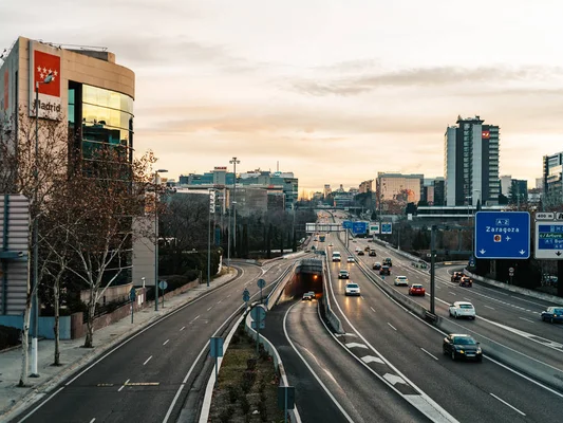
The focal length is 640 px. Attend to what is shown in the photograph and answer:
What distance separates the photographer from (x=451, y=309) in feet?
173

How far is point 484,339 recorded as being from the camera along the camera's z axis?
1430 inches

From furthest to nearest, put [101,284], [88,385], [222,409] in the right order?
[101,284]
[88,385]
[222,409]

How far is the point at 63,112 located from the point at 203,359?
27.1 m

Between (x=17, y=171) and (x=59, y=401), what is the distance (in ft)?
30.5

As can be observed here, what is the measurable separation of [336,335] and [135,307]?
1853cm

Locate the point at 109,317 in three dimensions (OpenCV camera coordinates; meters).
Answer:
(-12.35, 7.62, 45.54)

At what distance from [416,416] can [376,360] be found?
11642mm

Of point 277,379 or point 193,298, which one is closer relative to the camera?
point 277,379

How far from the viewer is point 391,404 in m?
23.7

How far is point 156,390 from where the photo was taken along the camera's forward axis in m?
25.8

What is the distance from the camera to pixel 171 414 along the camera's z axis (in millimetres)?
22218

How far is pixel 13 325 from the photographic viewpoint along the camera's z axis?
40366 mm

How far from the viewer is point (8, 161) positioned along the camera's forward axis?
83.9ft

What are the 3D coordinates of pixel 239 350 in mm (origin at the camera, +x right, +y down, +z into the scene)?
(-2361, 7760, 35490)

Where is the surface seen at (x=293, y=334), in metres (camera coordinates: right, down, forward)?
(0.82, 8.74, 45.13)

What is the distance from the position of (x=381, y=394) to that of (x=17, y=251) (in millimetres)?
14802

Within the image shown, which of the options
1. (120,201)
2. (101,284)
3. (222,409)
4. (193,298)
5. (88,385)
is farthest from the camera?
(193,298)

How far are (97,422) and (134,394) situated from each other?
4098mm

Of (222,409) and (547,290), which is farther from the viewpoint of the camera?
(547,290)

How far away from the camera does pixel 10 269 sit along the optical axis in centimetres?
1906

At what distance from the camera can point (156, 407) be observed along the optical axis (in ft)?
75.7

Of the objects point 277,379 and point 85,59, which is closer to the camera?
point 277,379
